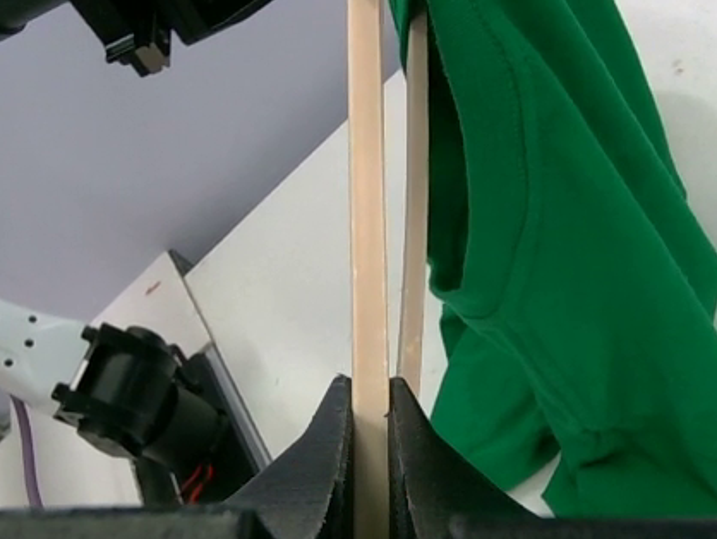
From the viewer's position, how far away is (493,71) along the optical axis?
6.86 inches

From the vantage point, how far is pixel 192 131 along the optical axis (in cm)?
75.9

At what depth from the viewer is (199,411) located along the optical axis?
561 mm

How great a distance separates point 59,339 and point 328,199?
1.020 ft

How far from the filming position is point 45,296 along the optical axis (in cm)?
77.7

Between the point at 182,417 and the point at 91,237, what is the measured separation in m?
0.314

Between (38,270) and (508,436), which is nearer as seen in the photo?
(508,436)

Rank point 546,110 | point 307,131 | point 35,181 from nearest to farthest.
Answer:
1. point 546,110
2. point 35,181
3. point 307,131

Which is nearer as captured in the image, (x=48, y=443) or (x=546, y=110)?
(x=546, y=110)

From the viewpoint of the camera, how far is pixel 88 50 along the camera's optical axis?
673mm

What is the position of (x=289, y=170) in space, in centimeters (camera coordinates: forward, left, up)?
(83.2, 8.4, 12.0)

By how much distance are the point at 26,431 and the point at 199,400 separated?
0.997 ft

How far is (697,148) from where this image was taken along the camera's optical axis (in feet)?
1.596

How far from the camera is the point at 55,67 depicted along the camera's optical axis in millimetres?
670

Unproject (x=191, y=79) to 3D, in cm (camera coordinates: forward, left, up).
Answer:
(73.0, 17.7, 20.1)

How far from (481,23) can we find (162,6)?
98 mm

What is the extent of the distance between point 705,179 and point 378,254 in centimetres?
42.1

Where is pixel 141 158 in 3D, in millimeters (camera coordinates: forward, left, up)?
(748, 236, 120)

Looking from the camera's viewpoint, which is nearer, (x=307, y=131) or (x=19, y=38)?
(x=19, y=38)

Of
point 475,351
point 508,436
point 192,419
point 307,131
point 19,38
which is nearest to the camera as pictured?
point 508,436

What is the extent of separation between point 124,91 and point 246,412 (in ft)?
1.175

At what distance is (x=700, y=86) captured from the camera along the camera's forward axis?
51.8cm

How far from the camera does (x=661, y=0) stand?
59.8cm
